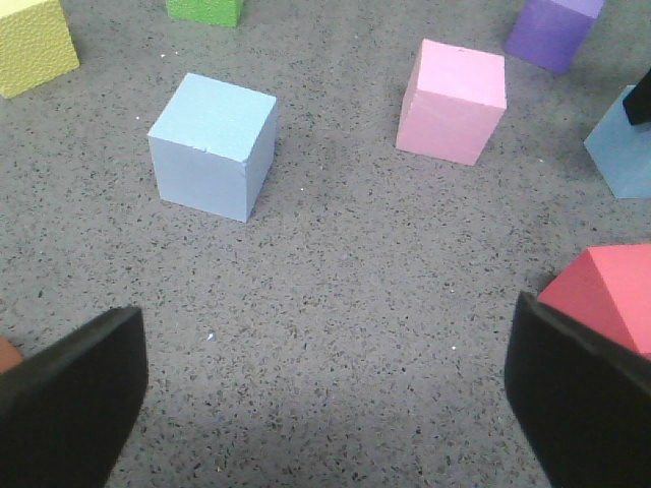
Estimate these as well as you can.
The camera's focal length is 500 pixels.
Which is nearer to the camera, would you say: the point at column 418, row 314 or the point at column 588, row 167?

point at column 418, row 314

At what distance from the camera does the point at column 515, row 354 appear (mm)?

95

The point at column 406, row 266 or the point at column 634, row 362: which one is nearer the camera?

point at column 634, row 362

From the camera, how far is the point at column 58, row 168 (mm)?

336

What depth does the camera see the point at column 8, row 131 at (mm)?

349

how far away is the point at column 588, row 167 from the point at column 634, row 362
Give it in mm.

374

